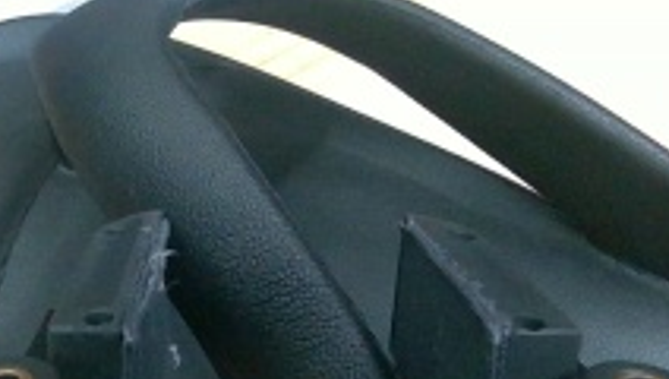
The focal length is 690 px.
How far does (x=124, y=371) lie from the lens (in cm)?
6.9

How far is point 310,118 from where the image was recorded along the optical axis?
0.186m

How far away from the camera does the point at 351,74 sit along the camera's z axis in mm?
204

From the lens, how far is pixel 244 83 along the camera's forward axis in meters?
0.188

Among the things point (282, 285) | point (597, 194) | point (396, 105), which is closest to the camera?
point (282, 285)

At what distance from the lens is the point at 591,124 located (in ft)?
0.547

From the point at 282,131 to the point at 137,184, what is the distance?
0.279ft

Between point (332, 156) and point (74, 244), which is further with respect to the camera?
point (332, 156)

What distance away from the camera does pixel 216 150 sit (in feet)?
0.340

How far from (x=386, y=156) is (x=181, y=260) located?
0.096 meters

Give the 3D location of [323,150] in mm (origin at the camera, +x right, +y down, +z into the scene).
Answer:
(-3, -10, 183)

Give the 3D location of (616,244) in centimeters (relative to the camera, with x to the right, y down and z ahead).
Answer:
(6.5, 1.3, 17.2)

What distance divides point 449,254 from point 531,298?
1.4 centimetres

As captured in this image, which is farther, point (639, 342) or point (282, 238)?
point (639, 342)

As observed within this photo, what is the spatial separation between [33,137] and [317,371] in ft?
0.382

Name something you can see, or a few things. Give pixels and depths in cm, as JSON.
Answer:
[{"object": "strap", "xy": [247, 232], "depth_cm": 9.6}]

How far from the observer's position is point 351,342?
0.090 meters

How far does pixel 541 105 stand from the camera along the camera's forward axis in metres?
0.173
